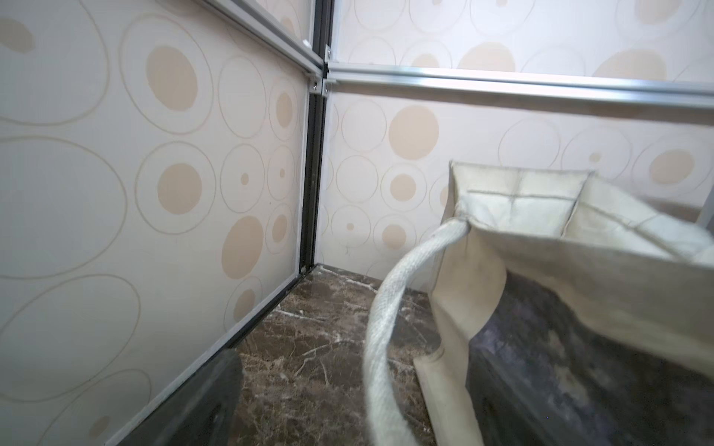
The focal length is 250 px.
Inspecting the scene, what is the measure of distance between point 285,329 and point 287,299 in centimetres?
7.9

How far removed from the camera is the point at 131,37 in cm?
22.4

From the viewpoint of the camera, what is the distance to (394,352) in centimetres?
39.0

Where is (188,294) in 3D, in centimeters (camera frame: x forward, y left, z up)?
(33.9, 22.6, -9.0)

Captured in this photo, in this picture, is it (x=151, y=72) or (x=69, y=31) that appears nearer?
(x=69, y=31)

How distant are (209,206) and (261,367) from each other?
0.22 metres

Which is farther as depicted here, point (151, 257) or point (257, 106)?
point (257, 106)

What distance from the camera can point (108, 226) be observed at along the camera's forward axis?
9.25 inches

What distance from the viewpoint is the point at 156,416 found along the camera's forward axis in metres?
0.07

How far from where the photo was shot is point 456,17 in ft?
1.53

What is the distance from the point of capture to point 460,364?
23.7cm

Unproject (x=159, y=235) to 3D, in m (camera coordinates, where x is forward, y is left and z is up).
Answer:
(0.285, 0.223, -0.013)

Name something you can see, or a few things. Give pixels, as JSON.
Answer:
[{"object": "rope handle", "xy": [380, 327]}]

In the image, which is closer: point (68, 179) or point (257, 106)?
point (68, 179)

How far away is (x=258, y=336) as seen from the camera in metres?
0.38

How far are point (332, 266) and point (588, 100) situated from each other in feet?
1.96

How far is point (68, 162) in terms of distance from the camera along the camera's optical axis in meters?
0.20

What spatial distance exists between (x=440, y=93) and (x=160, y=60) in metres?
0.46
